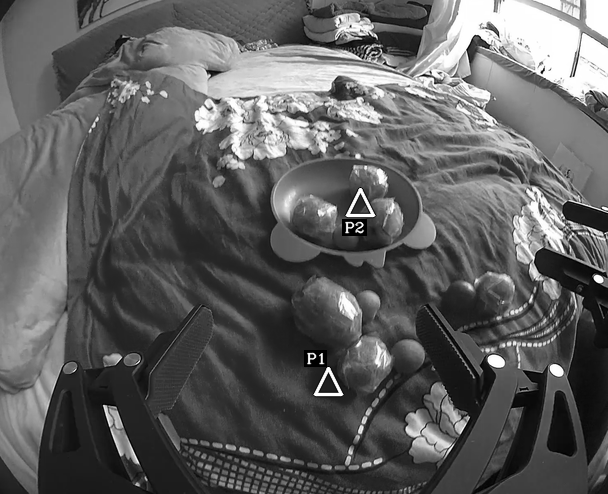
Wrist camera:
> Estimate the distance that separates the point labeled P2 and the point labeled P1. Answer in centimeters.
18.3 cm.
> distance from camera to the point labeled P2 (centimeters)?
26.6 cm.
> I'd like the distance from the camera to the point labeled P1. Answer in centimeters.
16.0 cm.
